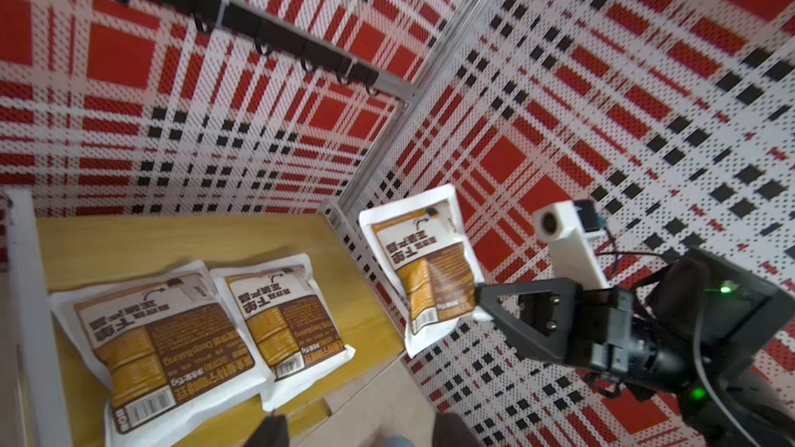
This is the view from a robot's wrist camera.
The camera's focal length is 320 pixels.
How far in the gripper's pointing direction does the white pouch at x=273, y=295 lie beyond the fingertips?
about 6.3 inches

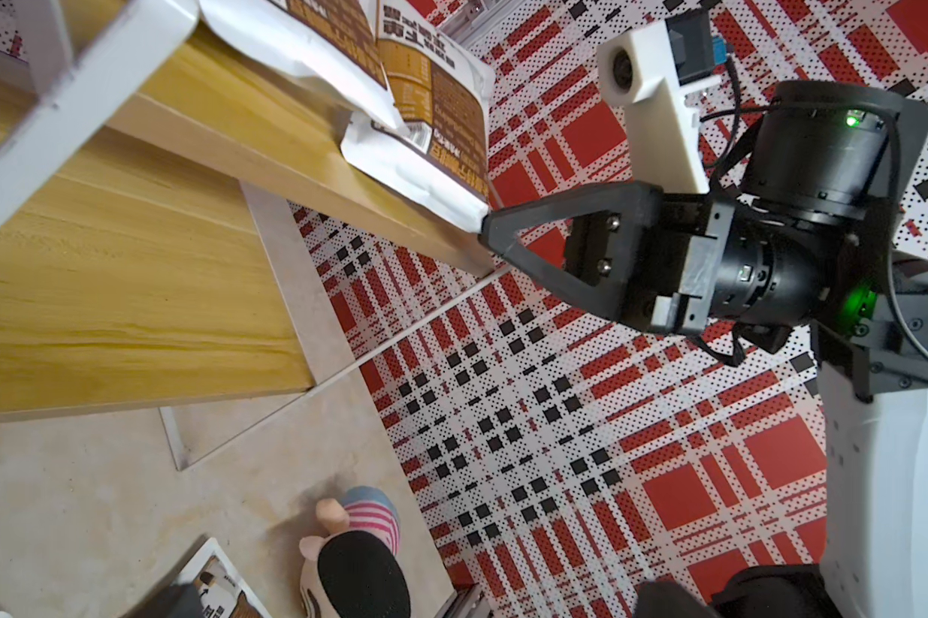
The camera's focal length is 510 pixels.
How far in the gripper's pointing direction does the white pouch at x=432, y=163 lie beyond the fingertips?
about 6.6 inches

